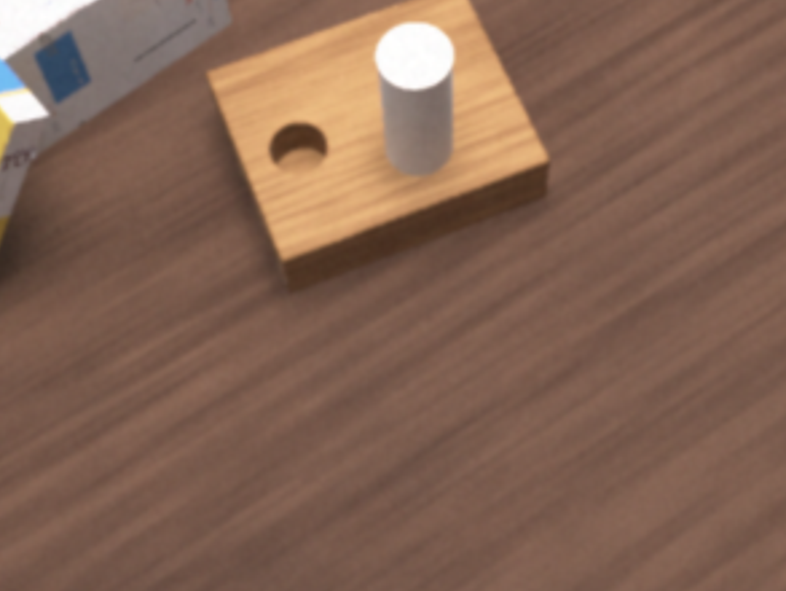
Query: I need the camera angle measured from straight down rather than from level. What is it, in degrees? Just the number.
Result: 23
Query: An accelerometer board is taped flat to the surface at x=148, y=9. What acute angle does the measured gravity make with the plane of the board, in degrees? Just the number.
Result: 0
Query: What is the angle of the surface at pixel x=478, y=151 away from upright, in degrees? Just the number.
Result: 90
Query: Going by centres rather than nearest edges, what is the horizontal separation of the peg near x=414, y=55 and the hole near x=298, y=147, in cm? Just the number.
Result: 3.4
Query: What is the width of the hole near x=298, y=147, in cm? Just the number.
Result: 1.7
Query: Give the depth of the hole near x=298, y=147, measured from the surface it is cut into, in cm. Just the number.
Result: 1.6
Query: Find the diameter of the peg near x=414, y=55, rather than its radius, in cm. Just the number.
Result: 1.9
